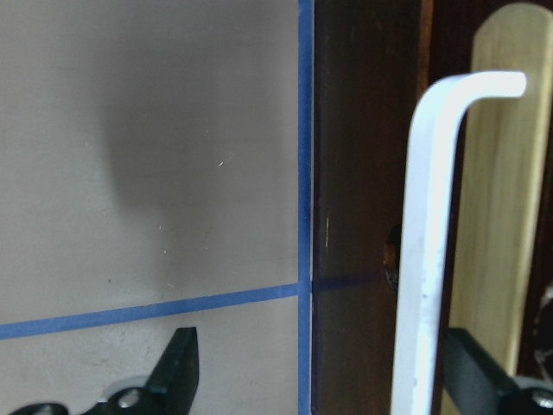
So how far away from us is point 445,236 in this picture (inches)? It's roughly 4.9 in from the lens.
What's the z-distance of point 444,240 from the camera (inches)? Roughly 4.9 in.
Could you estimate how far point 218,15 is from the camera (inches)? Somewhere near 9.6 in.
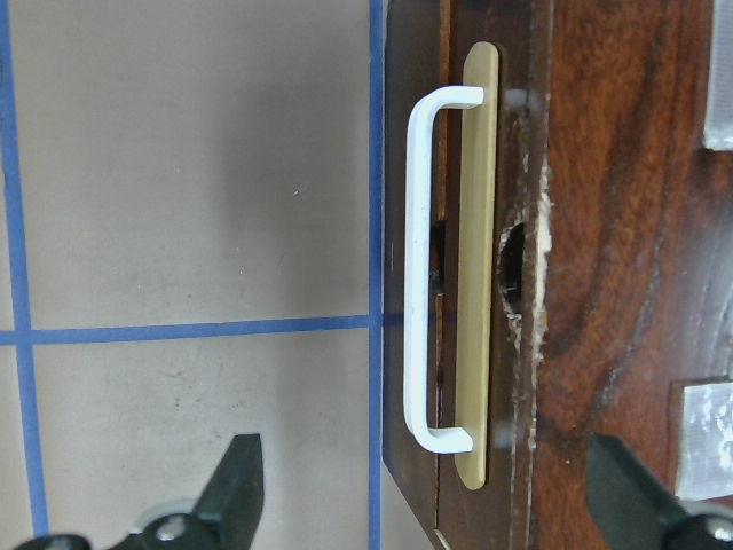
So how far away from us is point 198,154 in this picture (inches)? It's roughly 14.2 in from the lens.
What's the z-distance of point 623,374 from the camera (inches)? Roughly 8.3 in.
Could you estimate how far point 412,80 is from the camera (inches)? Somewhere near 12.6 in.
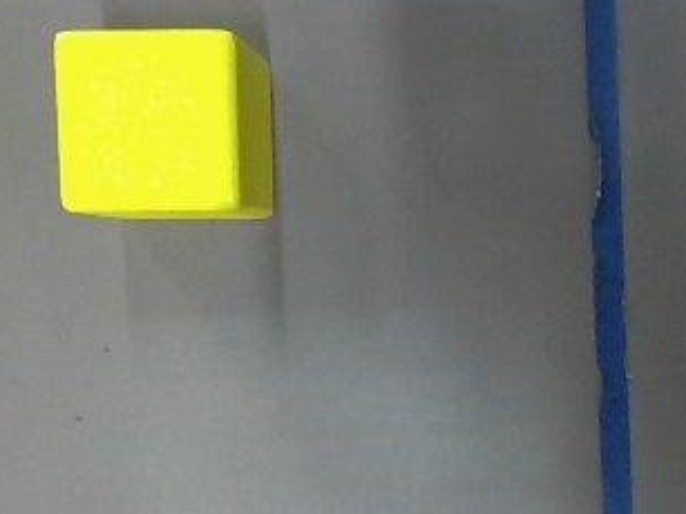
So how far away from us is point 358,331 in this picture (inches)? It's roughly 13.2 in from the lens.
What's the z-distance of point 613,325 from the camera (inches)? Roughly 12.8 in.
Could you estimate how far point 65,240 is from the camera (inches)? Somewhere near 13.7 in.
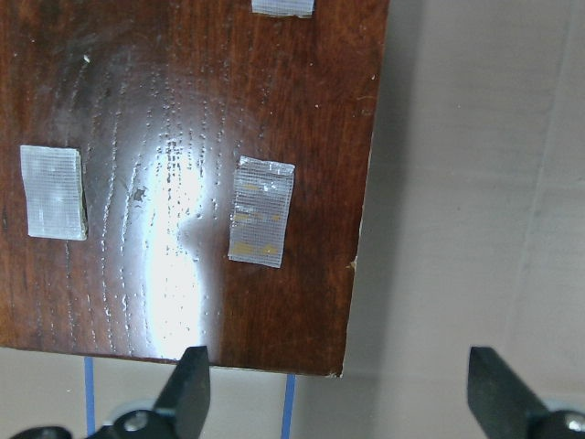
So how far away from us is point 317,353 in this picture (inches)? It's roughly 10.0 in from the lens.
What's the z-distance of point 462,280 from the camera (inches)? Roughly 18.1 in.
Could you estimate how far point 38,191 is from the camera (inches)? Somewhere near 9.3 in.
